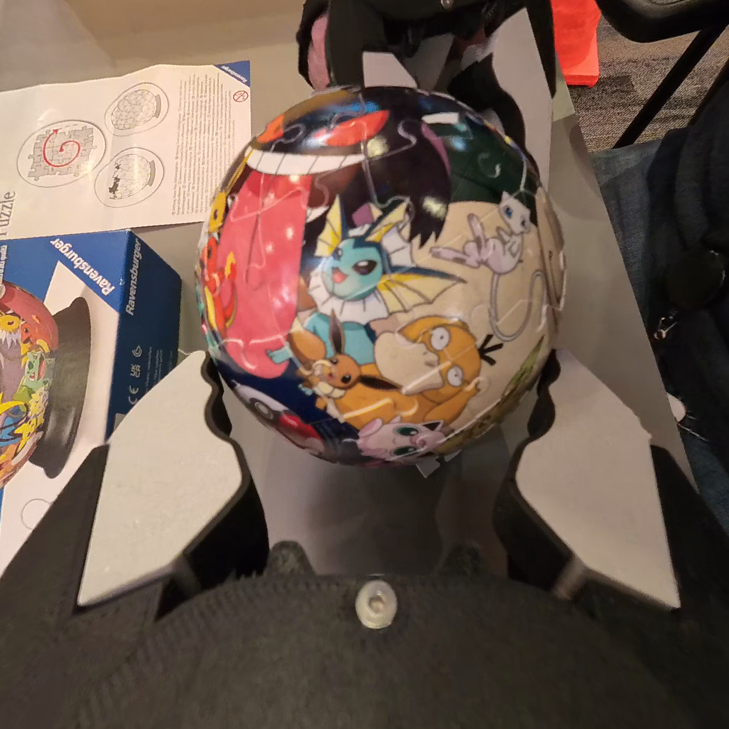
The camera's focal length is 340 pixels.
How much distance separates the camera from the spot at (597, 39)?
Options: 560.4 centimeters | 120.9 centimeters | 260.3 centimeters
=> 120.9 centimeters
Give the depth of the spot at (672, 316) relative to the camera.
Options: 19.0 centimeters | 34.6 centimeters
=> 19.0 centimeters
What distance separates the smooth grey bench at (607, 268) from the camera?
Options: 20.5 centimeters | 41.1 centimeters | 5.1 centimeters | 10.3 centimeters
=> 20.5 centimeters
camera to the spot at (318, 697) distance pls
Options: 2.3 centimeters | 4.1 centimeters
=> 4.1 centimeters
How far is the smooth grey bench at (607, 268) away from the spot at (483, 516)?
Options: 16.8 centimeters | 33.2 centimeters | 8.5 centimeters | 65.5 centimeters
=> 16.8 centimeters
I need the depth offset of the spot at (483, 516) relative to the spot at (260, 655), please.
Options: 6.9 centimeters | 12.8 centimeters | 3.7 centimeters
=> 12.8 centimeters
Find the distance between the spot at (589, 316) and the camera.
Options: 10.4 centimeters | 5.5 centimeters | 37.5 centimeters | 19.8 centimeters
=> 19.8 centimeters
